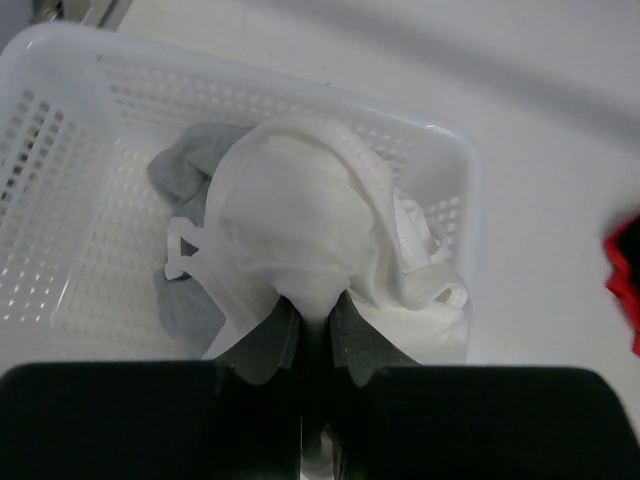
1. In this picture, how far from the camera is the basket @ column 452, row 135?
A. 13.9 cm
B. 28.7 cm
B. 28.7 cm
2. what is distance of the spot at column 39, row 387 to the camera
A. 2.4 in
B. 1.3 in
B. 1.3 in
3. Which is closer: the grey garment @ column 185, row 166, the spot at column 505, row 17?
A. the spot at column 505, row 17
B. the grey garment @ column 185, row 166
B. the grey garment @ column 185, row 166
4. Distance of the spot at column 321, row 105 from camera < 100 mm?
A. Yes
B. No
B. No
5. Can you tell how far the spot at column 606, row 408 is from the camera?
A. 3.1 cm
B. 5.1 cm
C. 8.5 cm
A. 3.1 cm
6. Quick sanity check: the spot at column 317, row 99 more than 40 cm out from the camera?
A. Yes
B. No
B. No
